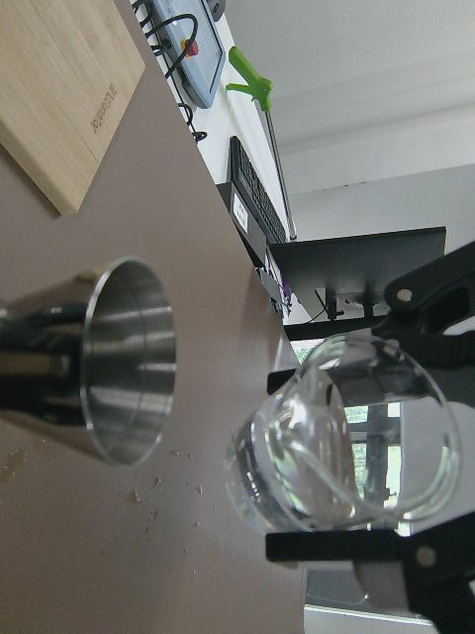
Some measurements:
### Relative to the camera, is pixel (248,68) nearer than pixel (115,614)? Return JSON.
{"result": false}

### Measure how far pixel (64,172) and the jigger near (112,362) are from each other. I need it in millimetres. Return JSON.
{"result_mm": 213}

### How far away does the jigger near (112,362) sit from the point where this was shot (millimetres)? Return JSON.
{"result_mm": 243}

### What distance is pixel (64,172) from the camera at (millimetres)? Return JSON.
{"result_mm": 381}

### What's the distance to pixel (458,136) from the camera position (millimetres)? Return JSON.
{"result_mm": 2179}

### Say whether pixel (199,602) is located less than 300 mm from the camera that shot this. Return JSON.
{"result": false}

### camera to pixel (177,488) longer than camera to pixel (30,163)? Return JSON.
{"result": true}

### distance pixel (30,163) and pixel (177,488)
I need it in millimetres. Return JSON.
{"result_mm": 386}

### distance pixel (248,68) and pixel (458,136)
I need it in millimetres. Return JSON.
{"result_mm": 1550}

